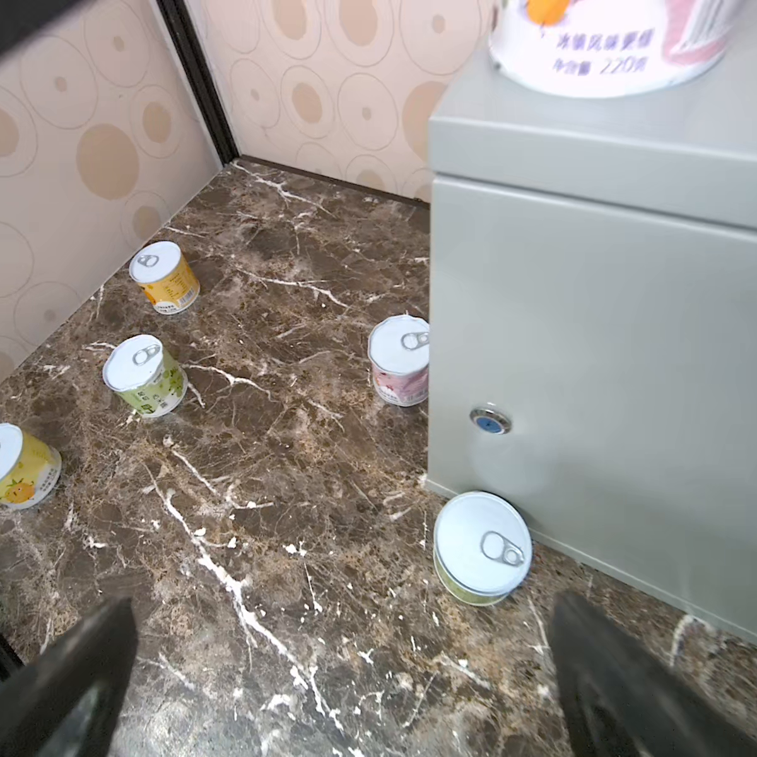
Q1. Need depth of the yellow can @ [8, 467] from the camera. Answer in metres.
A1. 0.455 metres

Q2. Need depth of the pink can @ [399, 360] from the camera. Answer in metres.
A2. 0.443 metres

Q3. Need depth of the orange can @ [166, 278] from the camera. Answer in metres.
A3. 0.577 metres

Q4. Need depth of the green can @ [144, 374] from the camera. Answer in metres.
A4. 0.491 metres

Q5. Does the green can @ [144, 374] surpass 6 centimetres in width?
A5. yes

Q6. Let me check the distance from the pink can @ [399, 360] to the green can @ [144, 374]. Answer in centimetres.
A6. 29.3 centimetres

